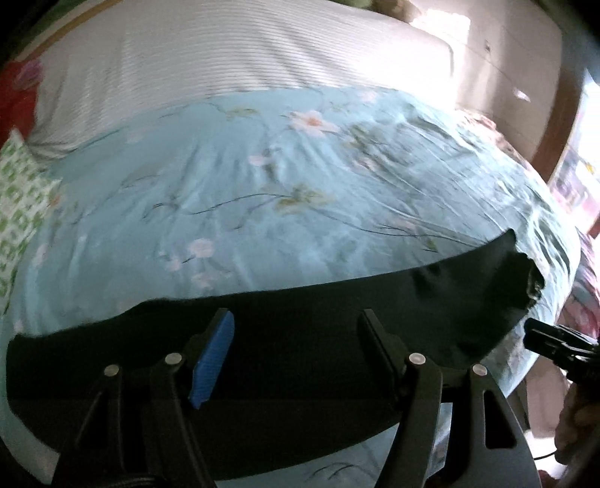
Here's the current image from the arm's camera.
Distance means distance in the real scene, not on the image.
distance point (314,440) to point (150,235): 11 inches
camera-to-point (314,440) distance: 4 inches
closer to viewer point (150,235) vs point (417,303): Point (417,303)
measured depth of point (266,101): 17 inches
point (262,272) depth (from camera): 9 inches
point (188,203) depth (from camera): 11 inches
